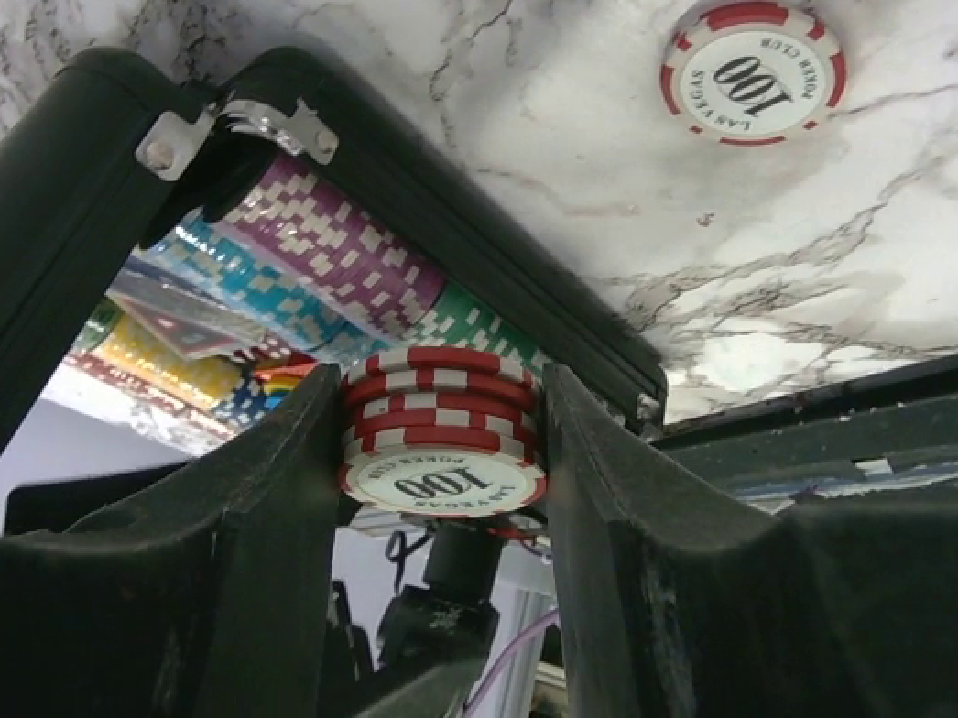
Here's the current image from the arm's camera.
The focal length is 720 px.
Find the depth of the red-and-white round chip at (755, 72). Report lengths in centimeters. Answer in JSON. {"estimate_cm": 16.2}
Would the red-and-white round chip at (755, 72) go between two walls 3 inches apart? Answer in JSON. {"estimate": true}
